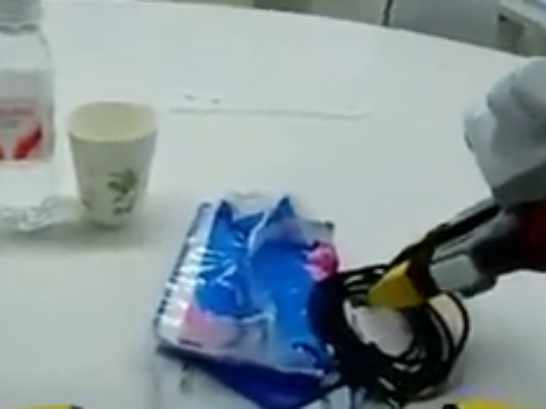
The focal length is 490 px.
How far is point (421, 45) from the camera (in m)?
1.186
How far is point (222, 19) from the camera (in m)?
0.988
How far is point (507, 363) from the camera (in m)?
0.322
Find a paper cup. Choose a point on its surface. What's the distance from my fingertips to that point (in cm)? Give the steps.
Where the fingertips would meet: at (255, 385), depth ≈ 12.4 cm
Paper cup: at (117, 181), depth ≈ 34.5 cm
Forward = object depth - fingertip depth = 34.5 - 12.4 = 22.1 cm
Right of the fingertips ≈ -10.4 cm
Down from the fingertips ≈ -6.0 cm
Total distance = sqrt(forward^2 + right^2 + down^2) = sqrt(22.1^2 + (-10.4)^2 + (-6.0)^2) = 25.2 cm
